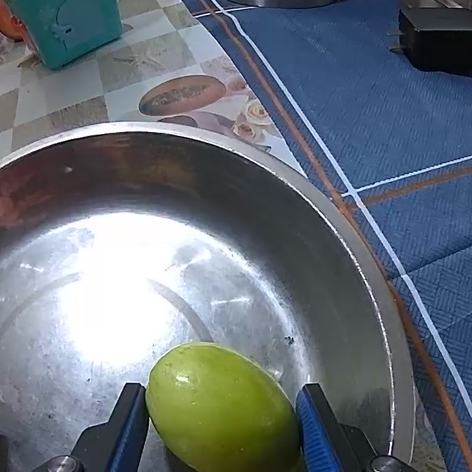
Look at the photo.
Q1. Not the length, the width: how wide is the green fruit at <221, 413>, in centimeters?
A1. 4.9 cm wide.

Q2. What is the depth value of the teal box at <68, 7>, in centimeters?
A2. 20.7 cm, roughly.

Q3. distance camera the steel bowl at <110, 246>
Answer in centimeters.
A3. 17.3 cm from the camera.

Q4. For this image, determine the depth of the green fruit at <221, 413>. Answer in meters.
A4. Approximately 0.099 m.

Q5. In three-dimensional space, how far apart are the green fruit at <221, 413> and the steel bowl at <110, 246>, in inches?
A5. Somewhere around 4.1 in.

